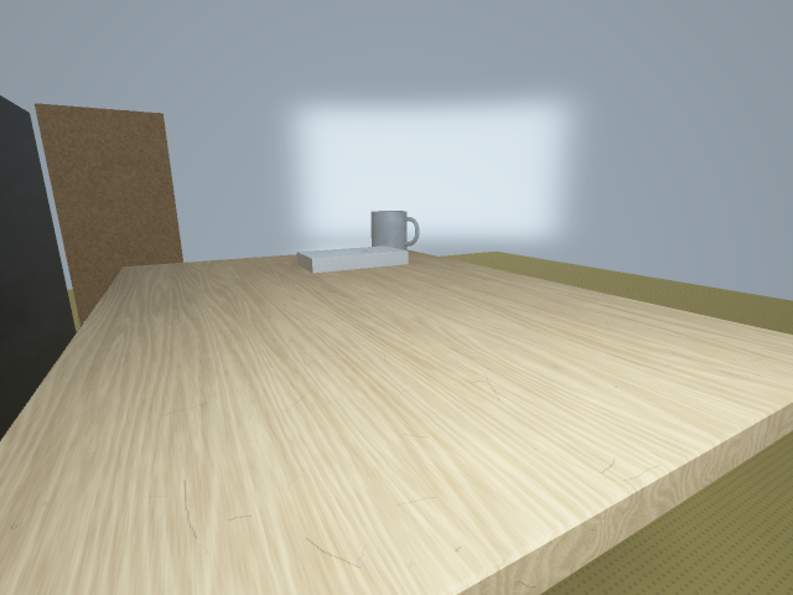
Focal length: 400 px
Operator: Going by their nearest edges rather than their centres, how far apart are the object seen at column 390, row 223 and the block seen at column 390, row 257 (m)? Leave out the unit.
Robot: 0.044
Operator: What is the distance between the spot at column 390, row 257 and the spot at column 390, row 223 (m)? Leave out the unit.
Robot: 0.165
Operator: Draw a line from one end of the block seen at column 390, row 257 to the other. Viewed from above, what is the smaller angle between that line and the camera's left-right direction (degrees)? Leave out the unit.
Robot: 28
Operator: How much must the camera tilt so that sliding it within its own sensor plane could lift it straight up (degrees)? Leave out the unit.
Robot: 14
